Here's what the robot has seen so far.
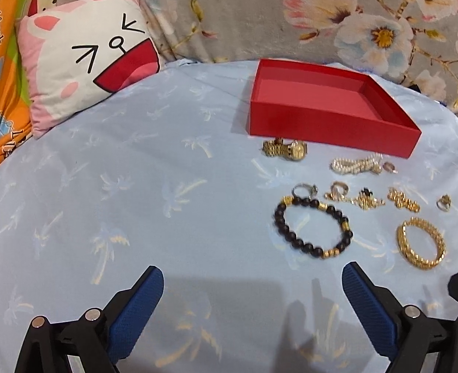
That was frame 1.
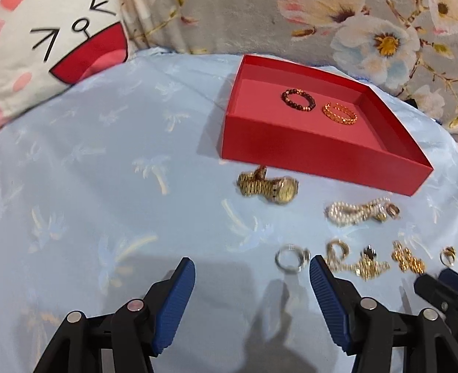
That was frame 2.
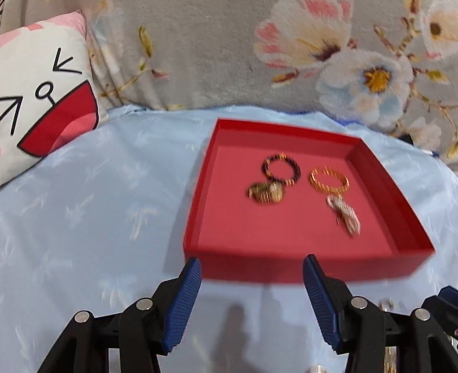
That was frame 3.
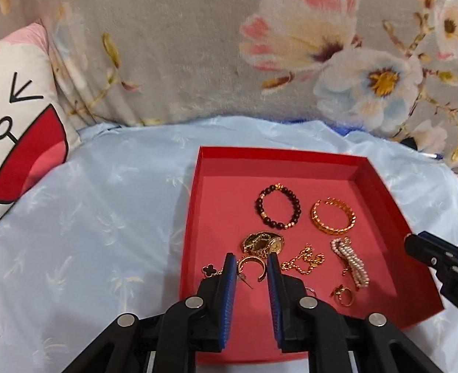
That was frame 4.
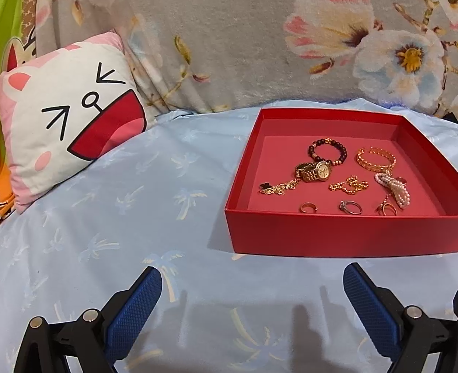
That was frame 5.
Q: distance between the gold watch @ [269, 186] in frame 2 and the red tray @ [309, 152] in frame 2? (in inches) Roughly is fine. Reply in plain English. Roughly 2 inches in a straight line.
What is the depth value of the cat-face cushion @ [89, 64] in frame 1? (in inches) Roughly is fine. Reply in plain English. Somewhere near 14 inches.
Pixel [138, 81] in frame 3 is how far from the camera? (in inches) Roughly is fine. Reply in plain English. Approximately 17 inches.
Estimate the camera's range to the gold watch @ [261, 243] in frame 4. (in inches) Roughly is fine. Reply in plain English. It's roughly 9 inches from the lens.
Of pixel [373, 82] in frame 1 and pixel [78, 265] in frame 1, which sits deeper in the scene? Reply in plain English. The more distant is pixel [373, 82] in frame 1.
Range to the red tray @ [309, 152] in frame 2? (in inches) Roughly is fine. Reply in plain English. 8 inches or so.
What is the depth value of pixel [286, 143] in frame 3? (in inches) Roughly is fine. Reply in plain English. The depth is 14 inches.
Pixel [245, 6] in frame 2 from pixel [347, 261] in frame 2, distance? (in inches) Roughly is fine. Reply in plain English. ~20 inches
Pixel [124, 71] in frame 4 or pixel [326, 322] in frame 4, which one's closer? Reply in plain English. Pixel [326, 322] in frame 4, by the look of it.
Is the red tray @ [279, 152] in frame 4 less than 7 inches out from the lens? No.
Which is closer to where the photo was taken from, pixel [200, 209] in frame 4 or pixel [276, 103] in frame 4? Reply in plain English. Pixel [200, 209] in frame 4 is closest.
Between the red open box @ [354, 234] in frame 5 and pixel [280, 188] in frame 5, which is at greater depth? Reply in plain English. Pixel [280, 188] in frame 5 lies farther out.
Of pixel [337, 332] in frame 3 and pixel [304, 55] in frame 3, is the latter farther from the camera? Yes.
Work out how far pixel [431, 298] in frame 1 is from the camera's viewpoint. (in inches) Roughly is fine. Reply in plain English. I'd estimate 4 inches.
